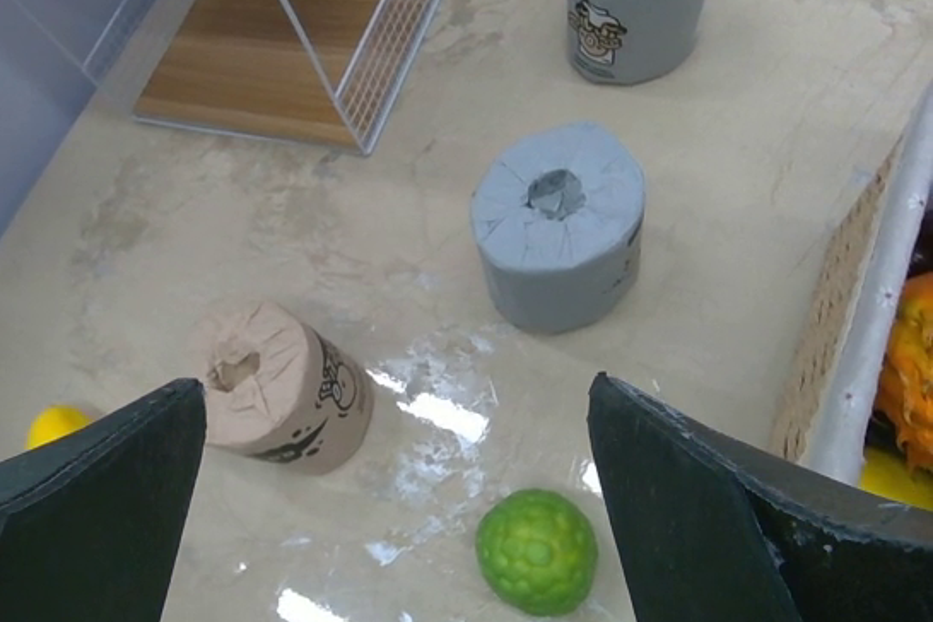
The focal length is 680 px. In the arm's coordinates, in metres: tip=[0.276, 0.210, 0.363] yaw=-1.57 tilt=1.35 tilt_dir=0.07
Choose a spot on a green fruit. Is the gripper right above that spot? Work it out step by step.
Green fruit: pixel (535, 539)
Where the gripper would land: (544, 543)
Error right in the image ≈ -0.005 m
Error up in the image ≈ 0.002 m
Image right, in the arm's axes = (cos(yaw), sin(yaw)) = (cos(-1.57), sin(-1.57)) = (0.001, -1.000)
Image up, in the arm's axes = (-sin(yaw), cos(yaw)) = (1.000, 0.001)
Move = error right × image right + error up × image up = -0.005 × (0.001, -1.000) + 0.002 × (1.000, 0.001) = (0.002, 0.005) m
New position = tip + move = (0.276, 0.210) + (0.002, 0.005) = (0.278, 0.215) m
Distance to move = √(0.002² + 0.005²) = 0.005 m
Lined up (within 0.02 m)? 0.005 < 0.02, so yes
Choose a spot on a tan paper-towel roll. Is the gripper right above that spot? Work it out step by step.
Tan paper-towel roll: pixel (289, 400)
Where the gripper would land: (544, 543)
Error right in the image ≈ -0.145 m
Error up in the image ≈ 0.085 m
Image right, in the arm's axes = (cos(yaw), sin(yaw)) = (cos(-1.57), sin(-1.57)) = (0.001, -1.000)
Image up, in the arm's axes = (-sin(yaw), cos(yaw)) = (1.000, 0.001)
Move = error right × image right + error up × image up = -0.145 × (0.001, -1.000) + 0.085 × (1.000, 0.001) = (0.085, 0.145) m
New position = tip + move = (0.276, 0.210) + (0.085, 0.145) = (0.361, 0.355) m
Distance to move = √(0.085² + 0.145²) = 0.168 m
Lined up (within 0.02 m)? 0.168 ≥ 0.02, so no
